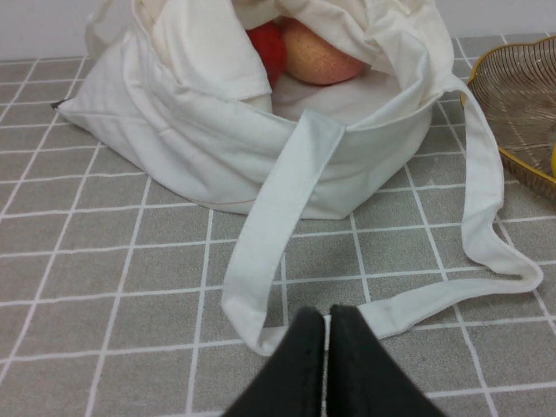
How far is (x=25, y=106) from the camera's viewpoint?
0.479 m

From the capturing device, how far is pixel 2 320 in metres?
0.302

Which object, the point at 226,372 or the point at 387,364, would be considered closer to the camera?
the point at 387,364

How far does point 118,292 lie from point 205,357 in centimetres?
7.2

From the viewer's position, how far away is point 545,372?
0.808ft

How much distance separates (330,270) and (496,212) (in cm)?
10.9

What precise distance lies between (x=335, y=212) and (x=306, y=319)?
0.743 feet

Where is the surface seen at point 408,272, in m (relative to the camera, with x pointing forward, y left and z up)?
(0.301, -0.076, -0.037)

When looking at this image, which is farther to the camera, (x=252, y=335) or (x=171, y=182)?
(x=171, y=182)

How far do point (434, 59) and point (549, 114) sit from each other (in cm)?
12.4

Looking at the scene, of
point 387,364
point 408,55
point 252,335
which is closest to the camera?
point 387,364

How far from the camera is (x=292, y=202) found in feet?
0.821

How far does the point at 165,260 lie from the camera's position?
328 mm

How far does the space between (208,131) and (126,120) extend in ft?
0.278

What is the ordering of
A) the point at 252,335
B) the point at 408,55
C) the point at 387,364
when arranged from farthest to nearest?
the point at 408,55
the point at 252,335
the point at 387,364

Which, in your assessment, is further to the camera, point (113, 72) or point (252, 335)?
point (113, 72)

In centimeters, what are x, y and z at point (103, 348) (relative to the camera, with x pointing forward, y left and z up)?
(28.3, 9.1, -7.4)

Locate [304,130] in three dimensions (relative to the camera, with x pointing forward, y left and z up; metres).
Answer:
(0.258, -0.013, 0.038)

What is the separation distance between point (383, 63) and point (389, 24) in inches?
1.21

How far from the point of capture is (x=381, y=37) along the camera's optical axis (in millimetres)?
366

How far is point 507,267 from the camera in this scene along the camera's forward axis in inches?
11.34

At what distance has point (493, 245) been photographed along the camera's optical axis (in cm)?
29.7

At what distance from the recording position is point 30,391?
267 mm
